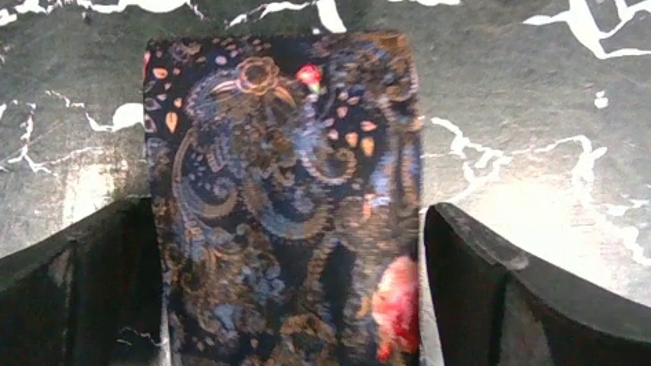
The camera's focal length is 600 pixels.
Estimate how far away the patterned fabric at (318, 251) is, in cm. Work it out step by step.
Real size ≈ 4.9 cm
Endpoints: (162, 259), (416, 247)
Apparent size = √((416 - 162)² + (259 - 247)²) = 254 px
Distance from the camera = focal length × real size / apparent size = 600 × 4.9 / 254 = 11.6 cm
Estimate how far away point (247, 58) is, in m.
0.121
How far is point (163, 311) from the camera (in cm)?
15.9
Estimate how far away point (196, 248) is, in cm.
11.3
